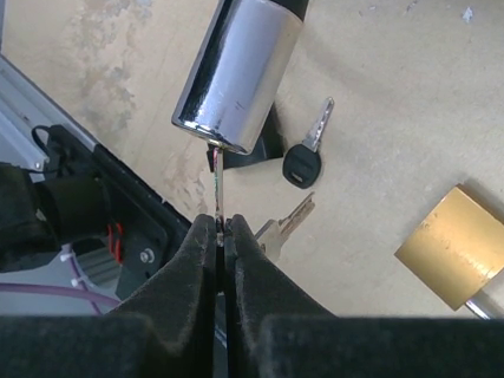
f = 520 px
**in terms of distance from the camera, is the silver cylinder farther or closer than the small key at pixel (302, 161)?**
Closer.

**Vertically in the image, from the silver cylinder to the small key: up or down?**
Down.

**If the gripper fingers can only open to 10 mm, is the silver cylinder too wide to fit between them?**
Yes.

